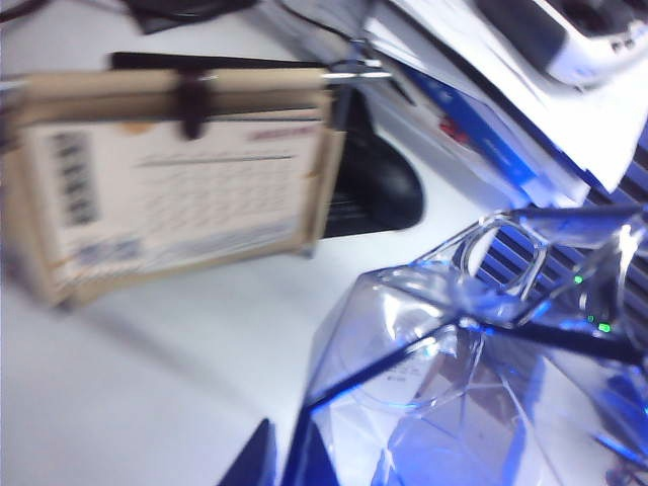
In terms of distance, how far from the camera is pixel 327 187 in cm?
34.8

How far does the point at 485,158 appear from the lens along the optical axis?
1.610 ft

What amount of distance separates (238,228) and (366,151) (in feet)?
0.514

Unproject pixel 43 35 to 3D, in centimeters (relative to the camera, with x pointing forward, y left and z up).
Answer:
(41.3, 26.0, 18.8)

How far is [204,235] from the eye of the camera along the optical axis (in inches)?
12.66

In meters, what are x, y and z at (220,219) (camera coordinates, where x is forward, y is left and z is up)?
(0.318, 0.078, 0.017)

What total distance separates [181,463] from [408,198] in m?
0.280

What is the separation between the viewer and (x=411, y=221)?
43.8cm

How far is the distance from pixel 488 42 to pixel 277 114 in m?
0.248

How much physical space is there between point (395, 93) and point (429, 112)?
0.043 metres

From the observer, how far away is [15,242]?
27.8cm

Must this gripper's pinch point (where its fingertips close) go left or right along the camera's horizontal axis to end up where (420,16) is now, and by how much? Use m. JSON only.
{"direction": "right", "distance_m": 0.087}

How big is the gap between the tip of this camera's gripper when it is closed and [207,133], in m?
0.218

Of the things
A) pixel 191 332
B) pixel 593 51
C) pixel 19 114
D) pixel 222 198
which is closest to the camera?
pixel 19 114

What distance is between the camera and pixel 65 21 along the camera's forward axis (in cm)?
42.8

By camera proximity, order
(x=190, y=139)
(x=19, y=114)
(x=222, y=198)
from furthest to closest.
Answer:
(x=222, y=198) > (x=190, y=139) > (x=19, y=114)

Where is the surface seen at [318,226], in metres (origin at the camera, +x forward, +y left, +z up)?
(0.370, 0.011, 0.015)

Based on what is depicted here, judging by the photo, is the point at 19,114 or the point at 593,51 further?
the point at 593,51

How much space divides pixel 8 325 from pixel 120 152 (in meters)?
0.144

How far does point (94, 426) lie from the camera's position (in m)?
0.291

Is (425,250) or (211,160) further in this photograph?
(425,250)

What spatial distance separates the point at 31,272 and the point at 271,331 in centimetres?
16.4

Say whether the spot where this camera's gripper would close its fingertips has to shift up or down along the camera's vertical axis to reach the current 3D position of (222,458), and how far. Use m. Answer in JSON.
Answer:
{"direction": "down", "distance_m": 0.104}

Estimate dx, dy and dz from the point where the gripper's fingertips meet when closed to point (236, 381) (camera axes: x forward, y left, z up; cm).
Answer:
(23.7, 6.0, -6.1)

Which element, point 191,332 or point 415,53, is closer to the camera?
point 191,332

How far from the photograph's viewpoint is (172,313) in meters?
0.339

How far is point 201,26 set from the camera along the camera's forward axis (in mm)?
481
